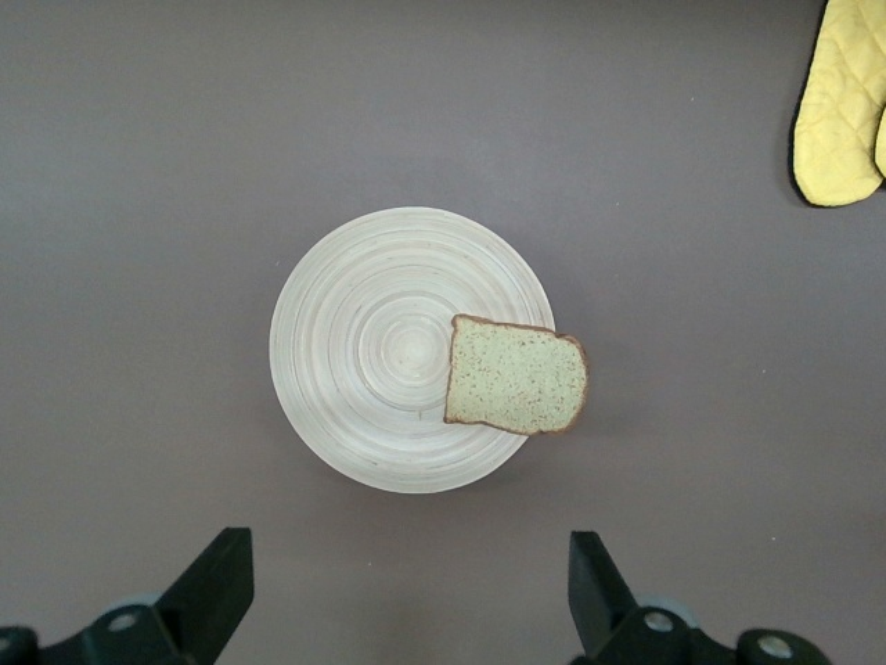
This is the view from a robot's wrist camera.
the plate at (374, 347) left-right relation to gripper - Left
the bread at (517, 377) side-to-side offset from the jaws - Right 79 millimeters
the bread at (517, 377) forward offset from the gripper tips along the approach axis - 374 millimeters
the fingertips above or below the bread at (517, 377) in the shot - Below
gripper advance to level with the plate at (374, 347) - 422 millimeters
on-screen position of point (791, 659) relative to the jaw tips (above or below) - Below
